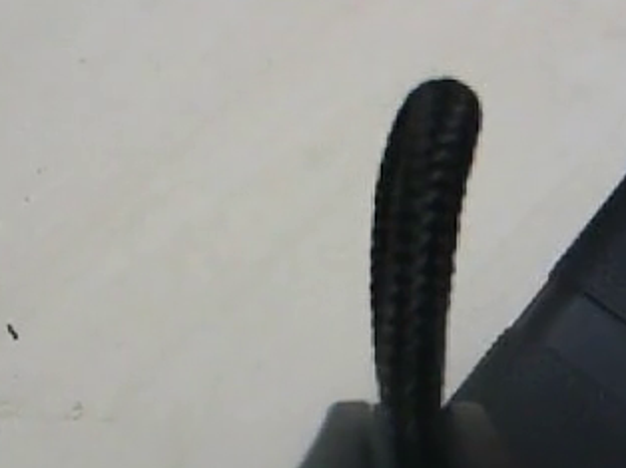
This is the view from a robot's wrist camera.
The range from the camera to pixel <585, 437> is 6.5 inches.
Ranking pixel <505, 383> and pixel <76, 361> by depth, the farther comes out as pixel <76, 361>.
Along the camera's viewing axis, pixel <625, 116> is 10.2 inches out.
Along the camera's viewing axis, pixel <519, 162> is 10.3 inches out.
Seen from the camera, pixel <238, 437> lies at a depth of 9.9 inches.
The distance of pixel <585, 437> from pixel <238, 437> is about 4.3 inches.
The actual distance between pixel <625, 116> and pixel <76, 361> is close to 6.4 inches.
